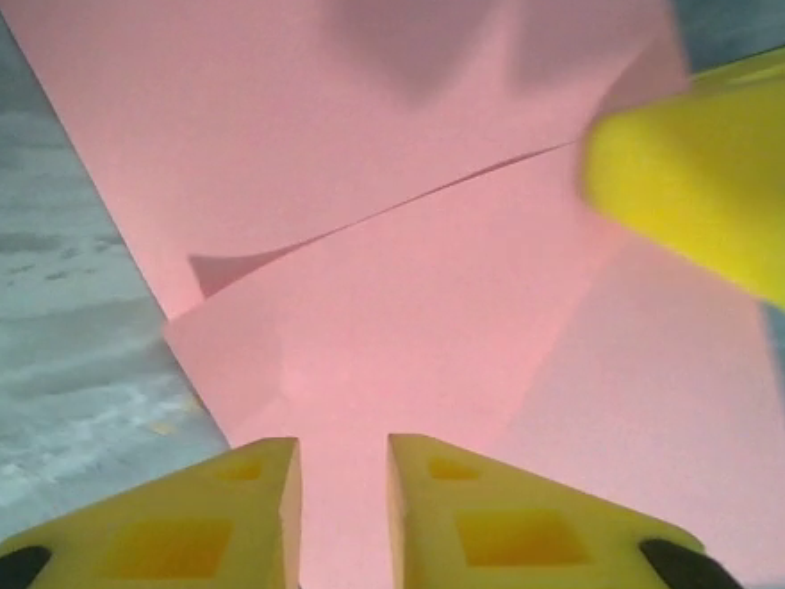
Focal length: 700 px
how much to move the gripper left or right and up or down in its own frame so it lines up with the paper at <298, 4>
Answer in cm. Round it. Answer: 1 left / 5 up
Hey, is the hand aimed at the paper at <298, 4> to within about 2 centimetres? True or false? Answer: false
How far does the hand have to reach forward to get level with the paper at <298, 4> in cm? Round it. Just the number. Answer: 7
